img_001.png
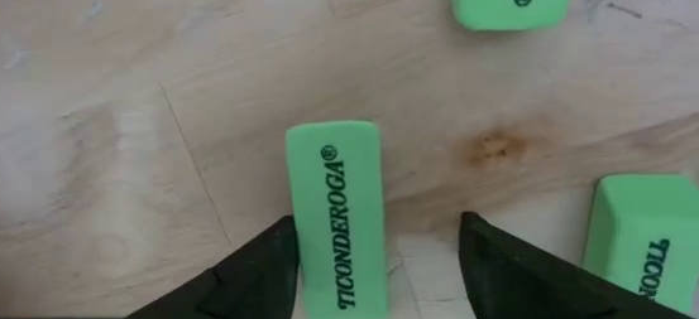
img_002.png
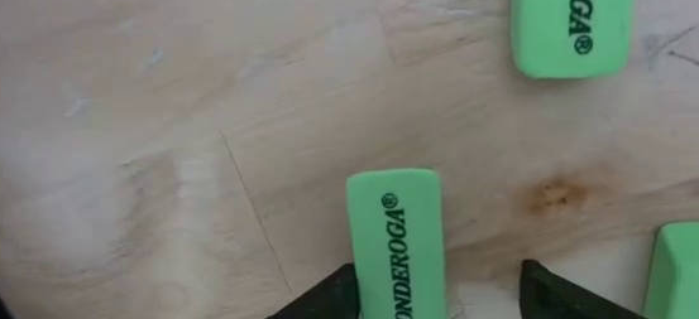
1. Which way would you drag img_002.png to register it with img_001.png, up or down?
up
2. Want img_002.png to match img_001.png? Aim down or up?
down
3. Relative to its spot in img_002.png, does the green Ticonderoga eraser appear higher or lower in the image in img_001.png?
higher
